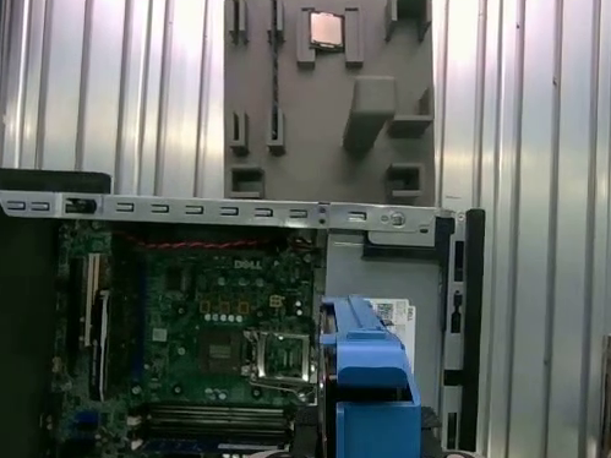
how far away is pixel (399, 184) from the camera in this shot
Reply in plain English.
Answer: Pixel (399, 184) appears at a camera distance of 46.5 centimeters.
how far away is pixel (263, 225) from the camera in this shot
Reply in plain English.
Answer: Pixel (263, 225) appears at a camera distance of 31.2 centimeters.
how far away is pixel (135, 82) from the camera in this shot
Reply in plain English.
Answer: Pixel (135, 82) appears at a camera distance of 49.8 centimeters.
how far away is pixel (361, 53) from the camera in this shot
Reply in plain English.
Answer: Pixel (361, 53) appears at a camera distance of 47.6 centimeters.
